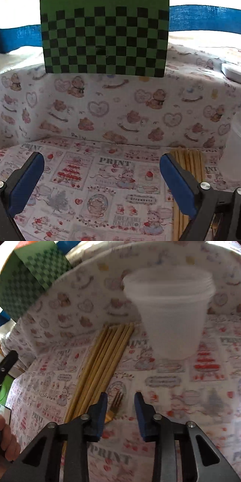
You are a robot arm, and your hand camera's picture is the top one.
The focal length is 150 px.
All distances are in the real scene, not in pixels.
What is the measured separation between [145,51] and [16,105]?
27.2 cm

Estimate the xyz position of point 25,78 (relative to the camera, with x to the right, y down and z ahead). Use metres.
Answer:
(-0.173, -0.077, 0.224)

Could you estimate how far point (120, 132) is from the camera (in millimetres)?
276

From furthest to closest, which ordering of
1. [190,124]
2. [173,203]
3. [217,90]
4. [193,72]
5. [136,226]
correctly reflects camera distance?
[190,124], [193,72], [217,90], [173,203], [136,226]

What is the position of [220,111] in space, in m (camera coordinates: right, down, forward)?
(0.197, -0.014, 0.241)

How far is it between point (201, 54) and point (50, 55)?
0.321 m

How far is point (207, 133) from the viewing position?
0.890 feet

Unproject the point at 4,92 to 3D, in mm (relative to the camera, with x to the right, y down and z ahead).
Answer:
(-241, -57, 238)

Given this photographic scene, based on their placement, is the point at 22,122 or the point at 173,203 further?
the point at 22,122

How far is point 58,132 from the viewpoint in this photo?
282 millimetres

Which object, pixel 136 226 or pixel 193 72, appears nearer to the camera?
pixel 136 226

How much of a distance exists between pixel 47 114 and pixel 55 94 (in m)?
0.048

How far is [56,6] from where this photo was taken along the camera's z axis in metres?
0.139

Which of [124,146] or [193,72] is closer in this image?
[193,72]

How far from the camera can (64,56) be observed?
0.182 metres

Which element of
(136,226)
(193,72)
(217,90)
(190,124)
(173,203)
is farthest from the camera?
(190,124)

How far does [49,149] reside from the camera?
0.260 meters

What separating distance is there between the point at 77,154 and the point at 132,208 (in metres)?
0.139

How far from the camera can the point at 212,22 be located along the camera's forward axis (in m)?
0.241

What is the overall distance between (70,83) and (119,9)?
13.8 cm

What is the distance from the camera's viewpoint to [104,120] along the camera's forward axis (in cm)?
26.1

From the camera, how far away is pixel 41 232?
127mm

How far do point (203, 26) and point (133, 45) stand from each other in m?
0.231
